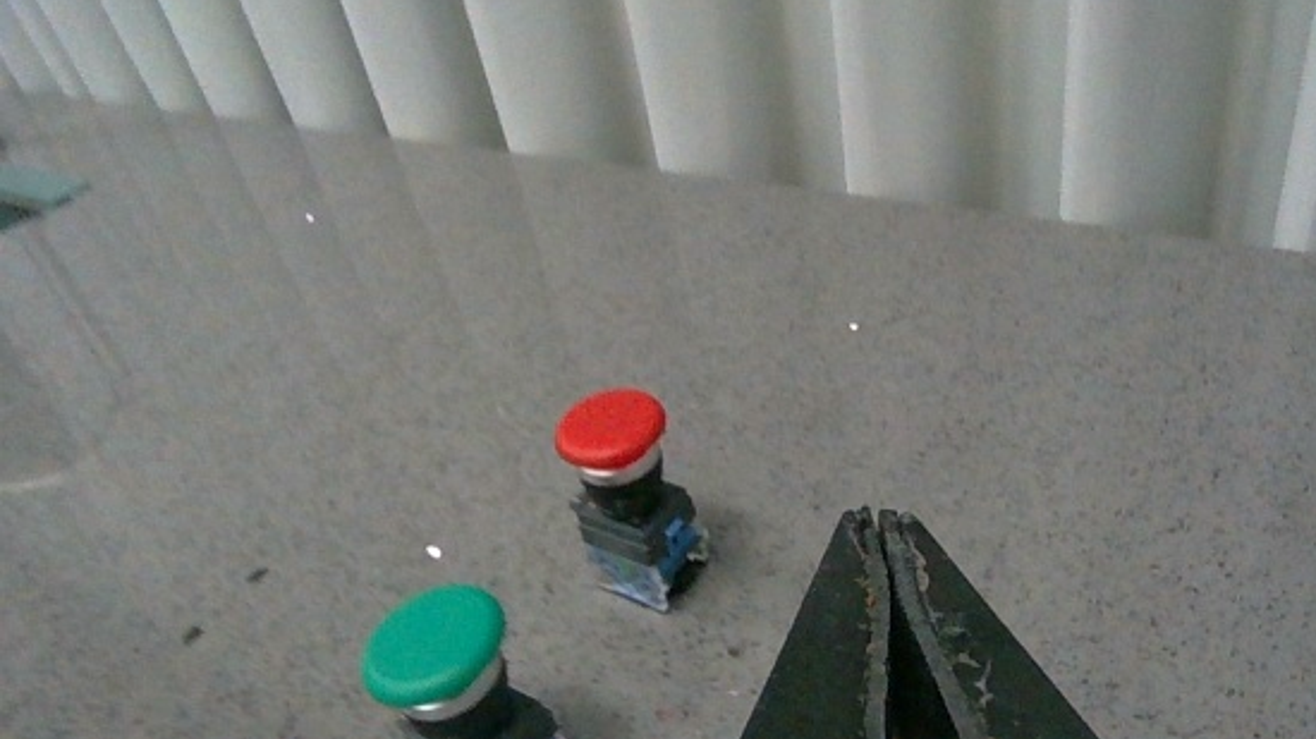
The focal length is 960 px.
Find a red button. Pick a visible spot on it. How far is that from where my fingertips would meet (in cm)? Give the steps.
Where the fingertips would meet: at (841, 540), depth ~ 10.0 cm
Red button: at (608, 429), depth ~ 31.3 cm
Ahead = object depth - fingertip depth = 31.3 - 10.0 = 21.3 cm
Right of the fingertips ~ -6.0 cm
Down from the fingertips ~ 1.1 cm
Total distance = sqrt(ahead**2 + right**2 + down**2) = sqrt(21.3**2 + (-6.0)**2 + 1.1**2) = 22.2 cm
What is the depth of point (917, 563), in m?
0.087
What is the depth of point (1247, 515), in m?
0.351
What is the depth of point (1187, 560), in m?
0.337
